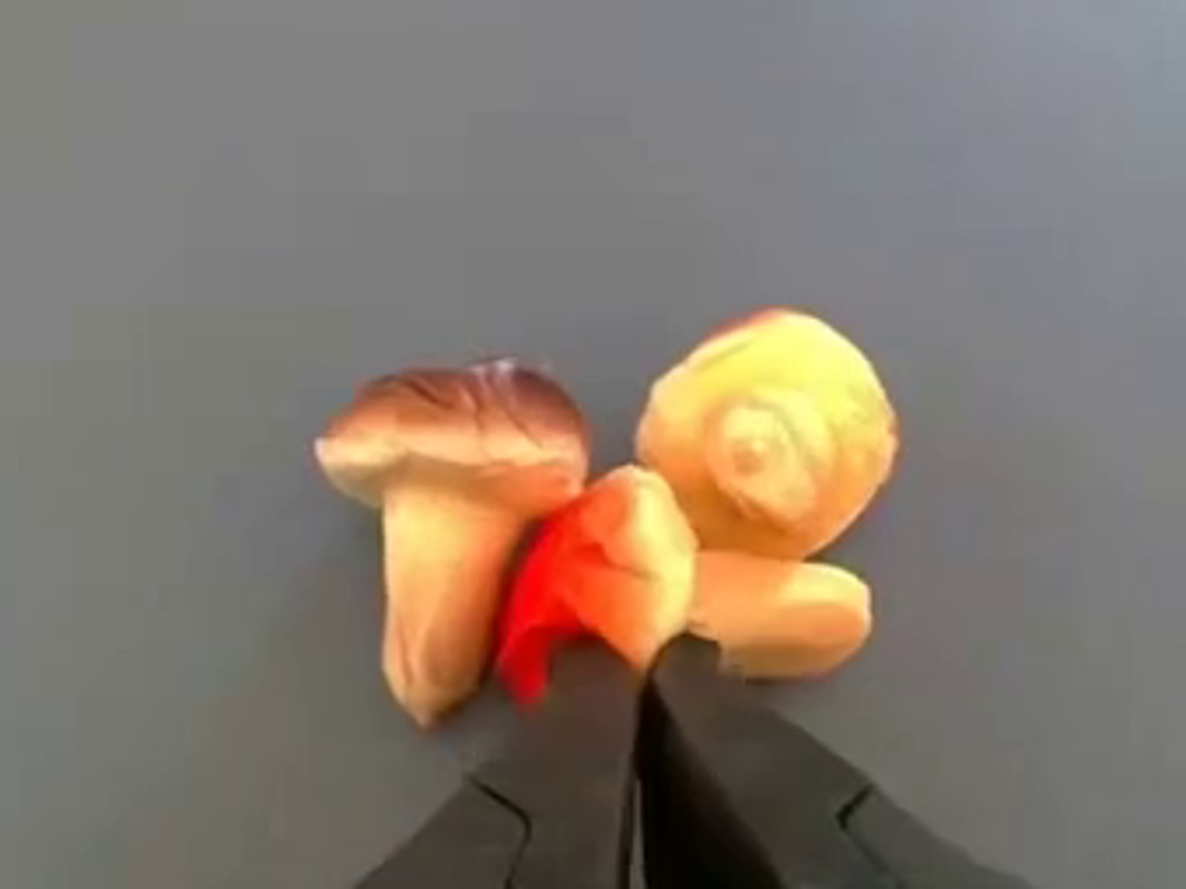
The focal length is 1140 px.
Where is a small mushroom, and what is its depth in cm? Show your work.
Pixel: (781, 610)
Opposite edges: (771, 677), (787, 562)
Apparent size = √((787 − 771)² + (677 − 562)²) = 116 px
Real size ≈ 1.2 cm
Distance from the camera = focal length × real size / apparent size = 1140 × 1.2 / 116 = 11.8 cm
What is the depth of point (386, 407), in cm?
11.4
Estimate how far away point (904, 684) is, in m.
0.122
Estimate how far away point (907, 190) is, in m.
0.158
